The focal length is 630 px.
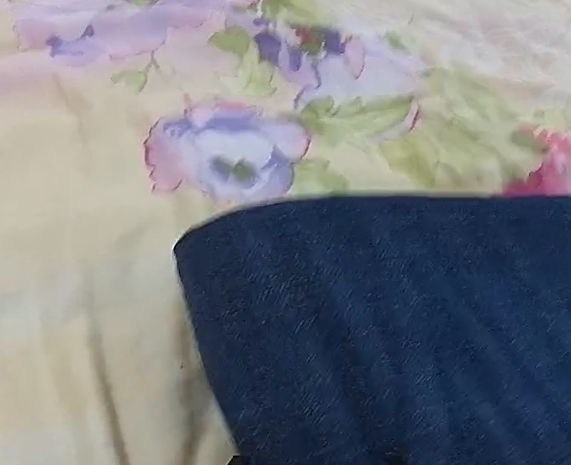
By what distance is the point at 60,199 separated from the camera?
0.886ft

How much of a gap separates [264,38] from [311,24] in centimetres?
3.5

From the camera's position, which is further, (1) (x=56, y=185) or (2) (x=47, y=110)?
(2) (x=47, y=110)

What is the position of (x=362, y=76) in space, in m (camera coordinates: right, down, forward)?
(0.042, -0.089, 0.346)

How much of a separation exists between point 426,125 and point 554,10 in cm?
23.0

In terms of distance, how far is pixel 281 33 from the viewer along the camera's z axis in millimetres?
364

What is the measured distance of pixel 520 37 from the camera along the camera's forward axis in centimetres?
40.7

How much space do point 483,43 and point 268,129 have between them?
178mm

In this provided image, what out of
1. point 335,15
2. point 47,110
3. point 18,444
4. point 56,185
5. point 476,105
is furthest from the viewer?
point 335,15

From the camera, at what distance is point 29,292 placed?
239 millimetres

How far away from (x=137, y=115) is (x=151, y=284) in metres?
0.102

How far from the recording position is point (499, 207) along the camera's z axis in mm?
263

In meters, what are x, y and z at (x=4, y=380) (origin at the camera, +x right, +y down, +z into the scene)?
(-0.106, 0.052, 0.215)

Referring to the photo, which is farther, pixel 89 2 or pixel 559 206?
pixel 89 2

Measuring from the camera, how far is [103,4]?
1.236 feet

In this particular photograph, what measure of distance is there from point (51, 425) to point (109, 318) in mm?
48

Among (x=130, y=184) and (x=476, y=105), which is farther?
(x=476, y=105)

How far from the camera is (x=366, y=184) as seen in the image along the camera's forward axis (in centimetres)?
30.0

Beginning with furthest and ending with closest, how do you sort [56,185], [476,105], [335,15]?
[335,15], [476,105], [56,185]

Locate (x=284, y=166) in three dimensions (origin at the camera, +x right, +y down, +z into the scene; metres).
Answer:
(-0.001, -0.031, 0.299)

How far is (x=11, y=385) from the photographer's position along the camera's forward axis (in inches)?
8.42

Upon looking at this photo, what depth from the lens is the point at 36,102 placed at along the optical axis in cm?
31.0

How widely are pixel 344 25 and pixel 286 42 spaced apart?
0.046m
